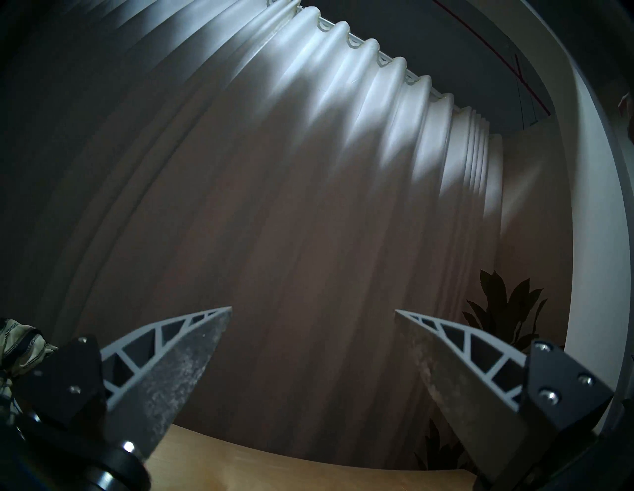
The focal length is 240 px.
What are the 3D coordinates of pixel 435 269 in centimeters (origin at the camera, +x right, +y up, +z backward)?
(64.0, -13.0, -122.8)

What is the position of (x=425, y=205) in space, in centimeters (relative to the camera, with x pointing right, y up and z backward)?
(62.0, 21.7, -130.0)

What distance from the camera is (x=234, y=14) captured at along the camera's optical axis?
3.842 feet

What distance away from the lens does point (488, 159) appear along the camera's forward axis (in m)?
1.62

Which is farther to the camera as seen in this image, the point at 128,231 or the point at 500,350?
the point at 128,231

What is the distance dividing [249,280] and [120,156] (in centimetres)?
73.6

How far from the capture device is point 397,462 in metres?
0.97

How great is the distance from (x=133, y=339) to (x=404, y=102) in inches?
73.02

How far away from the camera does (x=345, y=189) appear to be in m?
1.18

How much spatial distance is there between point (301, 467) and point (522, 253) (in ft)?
5.48

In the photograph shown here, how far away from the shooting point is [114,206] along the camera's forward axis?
812 mm

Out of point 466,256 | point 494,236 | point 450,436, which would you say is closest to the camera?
point 450,436

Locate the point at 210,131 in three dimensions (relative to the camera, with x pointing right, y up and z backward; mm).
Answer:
(-457, 504, -1020)

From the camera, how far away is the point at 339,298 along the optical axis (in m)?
1.06

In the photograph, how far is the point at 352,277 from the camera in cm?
108.8

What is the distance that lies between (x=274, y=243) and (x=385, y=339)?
0.66 metres

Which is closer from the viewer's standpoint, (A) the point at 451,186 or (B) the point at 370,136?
(B) the point at 370,136

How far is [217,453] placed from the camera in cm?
34.7

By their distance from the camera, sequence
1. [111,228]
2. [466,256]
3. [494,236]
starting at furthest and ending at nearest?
1. [494,236]
2. [466,256]
3. [111,228]

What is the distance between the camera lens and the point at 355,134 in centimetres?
128.7

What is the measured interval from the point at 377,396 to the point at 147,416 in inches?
46.71

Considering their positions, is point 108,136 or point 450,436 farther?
point 450,436

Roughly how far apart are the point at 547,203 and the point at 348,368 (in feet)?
5.23
